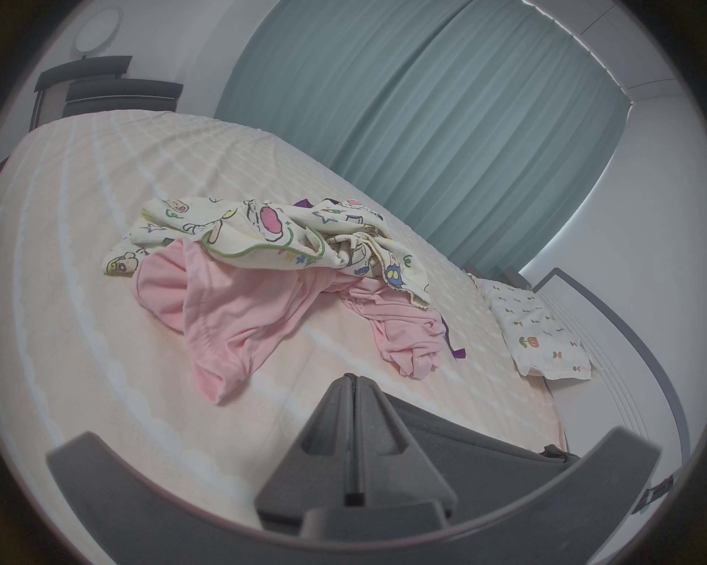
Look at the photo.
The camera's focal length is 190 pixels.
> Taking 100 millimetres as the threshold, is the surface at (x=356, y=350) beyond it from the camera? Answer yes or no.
Yes
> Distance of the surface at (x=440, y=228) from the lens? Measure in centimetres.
~127.7 centimetres
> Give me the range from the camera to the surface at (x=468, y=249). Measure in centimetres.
~128.7 centimetres
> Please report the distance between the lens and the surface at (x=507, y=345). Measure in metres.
~0.526 metres
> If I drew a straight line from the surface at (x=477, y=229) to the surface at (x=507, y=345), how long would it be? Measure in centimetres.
~96.6 centimetres
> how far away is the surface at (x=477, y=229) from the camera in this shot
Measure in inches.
~47.0 inches
